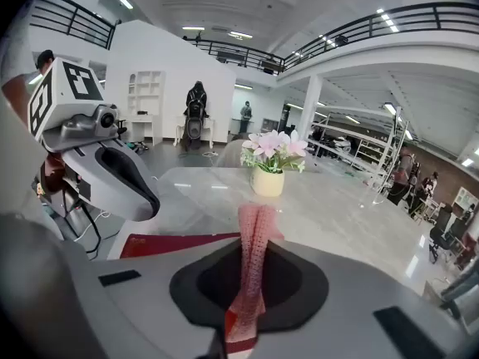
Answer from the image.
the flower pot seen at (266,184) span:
10.4 centimetres.
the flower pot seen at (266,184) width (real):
7.0 centimetres.
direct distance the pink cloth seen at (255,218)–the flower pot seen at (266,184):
27.8 centimetres.
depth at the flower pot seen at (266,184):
36.9 centimetres.
